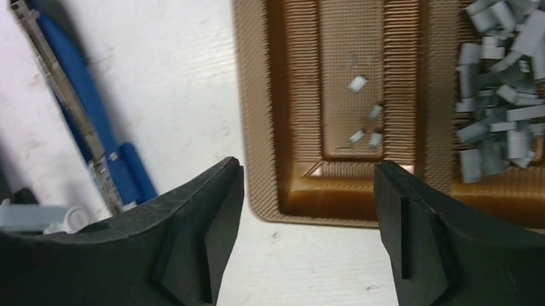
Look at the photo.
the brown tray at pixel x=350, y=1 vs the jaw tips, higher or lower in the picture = higher
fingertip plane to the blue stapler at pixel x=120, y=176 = 2.5 inches
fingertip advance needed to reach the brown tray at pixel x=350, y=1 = 5.3 inches
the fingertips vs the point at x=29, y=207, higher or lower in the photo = higher
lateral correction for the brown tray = right
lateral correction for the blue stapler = left
